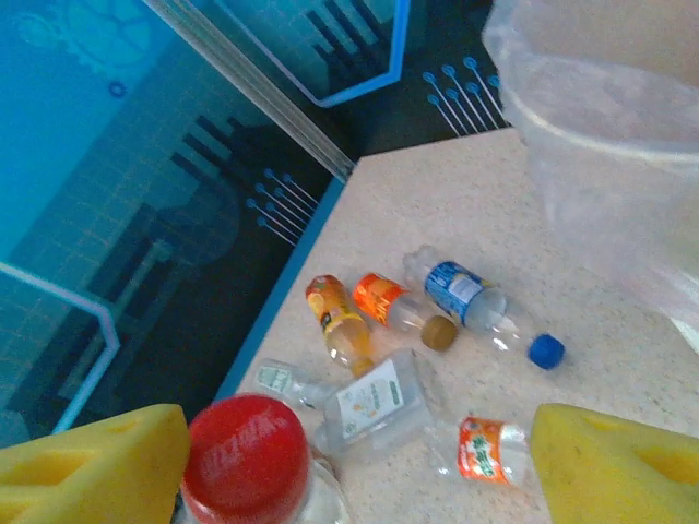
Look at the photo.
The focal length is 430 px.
The width of the bottle at pixel 474,302 is 53 millimetres.
The photo places the red cap at a depth of 95 millimetres.
The real-world distance between the red cap at pixel 246,474 and the bottle at pixel 474,302 is approximately 393 millimetres.
